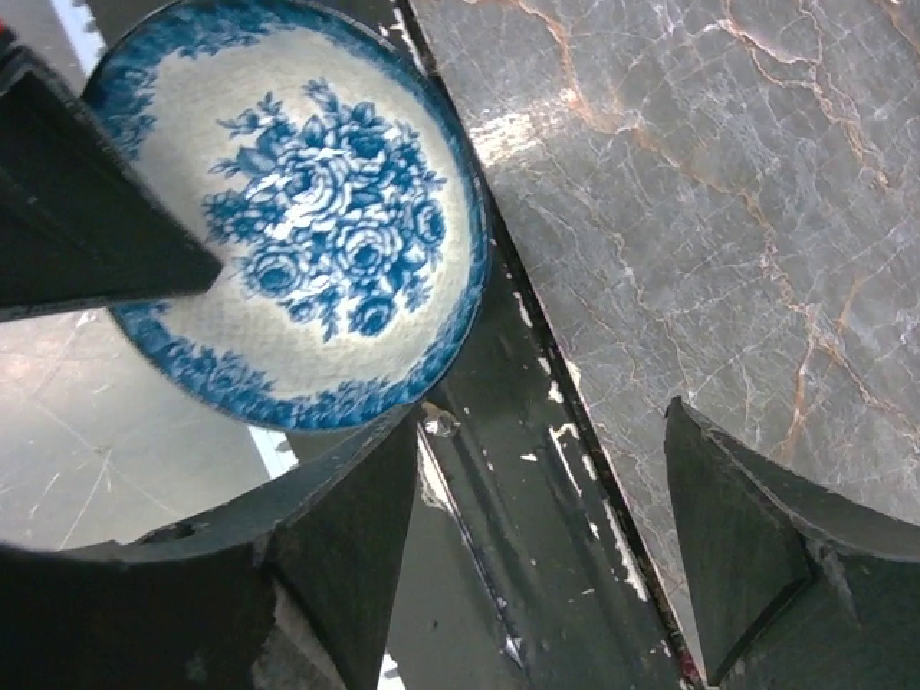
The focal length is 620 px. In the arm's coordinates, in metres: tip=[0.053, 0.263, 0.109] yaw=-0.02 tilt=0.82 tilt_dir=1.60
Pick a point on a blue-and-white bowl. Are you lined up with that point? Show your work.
Blue-and-white bowl: pixel (289, 137)
Spot straight below the gripper: (557, 371)
Gap right in the image: about -0.084 m
Gap up in the image: about 0.079 m
Image right, in the arm's axes = (cos(yaw), sin(yaw)) = (cos(-0.02), sin(-0.02)) = (1.000, -0.020)
Image up, in the arm's axes = (-sin(yaw), cos(yaw)) = (0.020, 1.000)
Move = gap right * image right + gap up * image up = -0.084 * (1.000, -0.020) + 0.079 * (0.020, 1.000) = (-0.082, 0.081) m
Goal = tip + move = (0.053, 0.263) + (-0.082, 0.081) = (-0.029, 0.344) m
Distance to move = sqrt((-0.082)^2 + 0.081^2) = 0.115 m
Lined up (within 0.02 m)? 0.115 >= 0.02, so no
